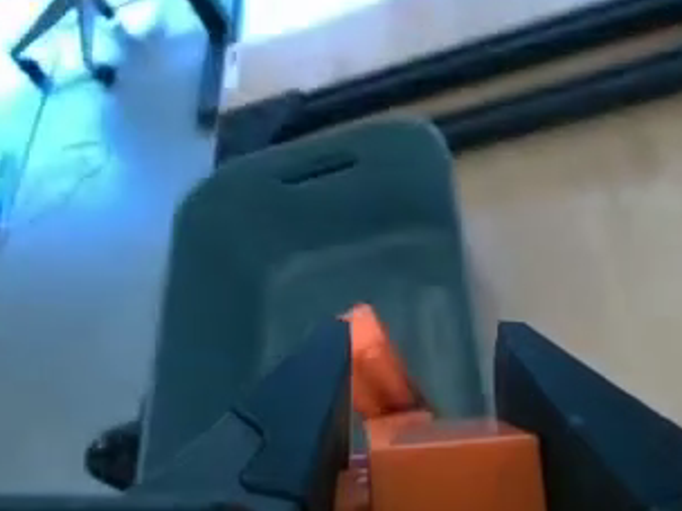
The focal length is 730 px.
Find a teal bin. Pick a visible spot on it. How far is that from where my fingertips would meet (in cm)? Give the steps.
Where the fingertips would meet: at (427, 358), depth ≈ 11.0 cm
Teal bin: at (316, 230), depth ≈ 42.3 cm
Forward = object depth − fingertip depth = 42.3 − 11.0 = 31.3 cm
Right of the fingertips ≈ -3.5 cm
Down from the fingertips ≈ -1.9 cm
Distance = √(forward² + right² + down²) = √(31.3² + (-3.5)² + (-1.9)²) = 31.6 cm
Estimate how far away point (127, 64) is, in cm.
238.5
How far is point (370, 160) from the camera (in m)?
0.386
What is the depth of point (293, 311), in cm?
41.7
